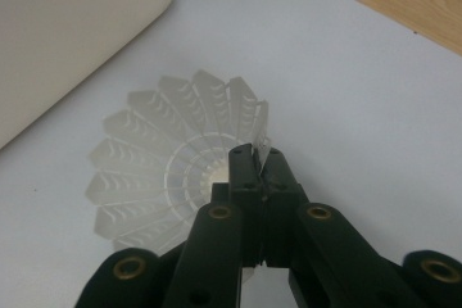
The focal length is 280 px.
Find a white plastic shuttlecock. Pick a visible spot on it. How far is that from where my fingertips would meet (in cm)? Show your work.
Where the fingertips would meet: pixel (247, 169), depth ≈ 11.2 cm
White plastic shuttlecock: pixel (166, 173), depth ≈ 16.4 cm
Forward = object depth - fingertip depth = 16.4 - 11.2 = 5.2 cm
Right of the fingertips ≈ -4.4 cm
Down from the fingertips ≈ 0.5 cm
Straight-line distance = √(forward² + right² + down²) = √(5.2² + (-4.4)² + 0.5²) = 6.8 cm
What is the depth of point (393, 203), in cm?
16.5
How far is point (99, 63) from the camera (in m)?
0.179
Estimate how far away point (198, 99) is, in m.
0.171
